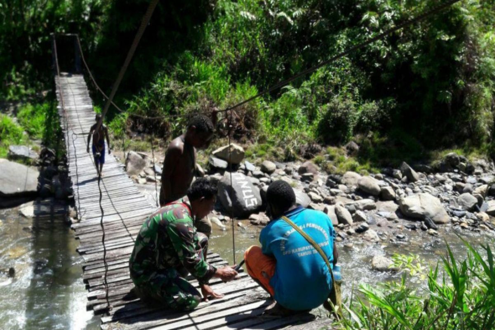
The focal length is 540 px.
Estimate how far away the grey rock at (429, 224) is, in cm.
725.0
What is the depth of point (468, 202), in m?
7.809
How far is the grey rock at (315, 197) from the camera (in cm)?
781.6
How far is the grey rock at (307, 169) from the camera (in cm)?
866.4
